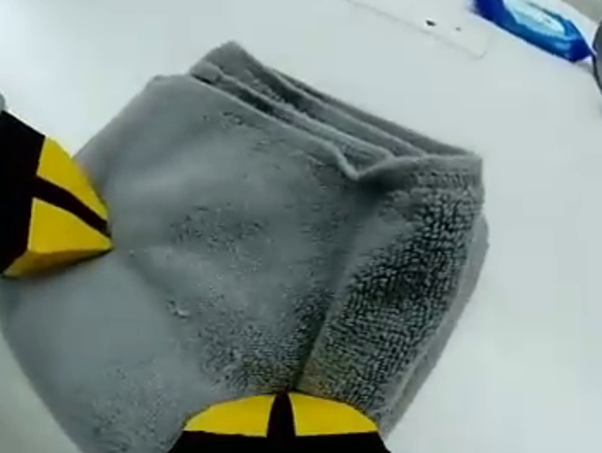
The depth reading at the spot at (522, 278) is 17.0 cm.
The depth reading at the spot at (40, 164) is 11.3 cm.
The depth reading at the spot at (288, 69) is 23.6 cm.
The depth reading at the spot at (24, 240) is 9.7 cm.
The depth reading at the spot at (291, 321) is 12.1 cm.
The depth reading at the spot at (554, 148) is 23.4 cm.
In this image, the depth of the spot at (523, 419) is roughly 13.1 cm.
